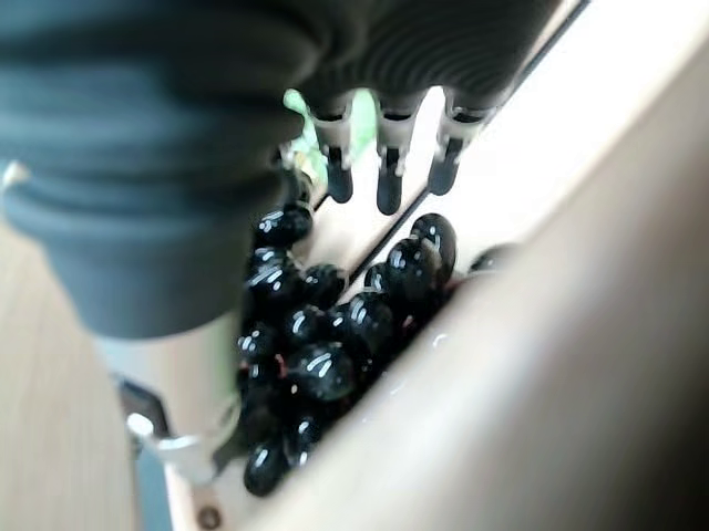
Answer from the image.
**Question:** Tell me how far into the scene the surface at [327, 502] sits, measured from the camera. Roughly is fine. Answer in a sentence.
**Answer:** The surface at [327, 502] lies at roughly 4 in from the camera.

**Question:** The surface at [592, 176] or the surface at [91, 101]: which one is nearer the camera? Answer in a sentence.
**Answer:** Of the surface at [592, 176] and the surface at [91, 101], the one in front from the camera's view is the surface at [91, 101].

**Question:** I'd like the distance from the camera to the surface at [592, 423]. Roughly is fine. Answer in a sentence.
**Answer:** The distance between the lens and the surface at [592, 423] is 3 in.

**Question:** Checking: how far is the surface at [458, 297] from my camera right now? Roughly is fine. Answer in a sentence.
**Answer:** The estimated depth of the surface at [458, 297] from the camera is 5 in.

**Question:** What's the camera's distance to the surface at [572, 381]? Roughly is fine. Answer in a sentence.
**Answer:** The surface at [572, 381] has a depth from the camera of 3 in.

**Question:** Would you say the surface at [686, 495] lies more than 1 in from where the camera is?
**Answer:** Yep.

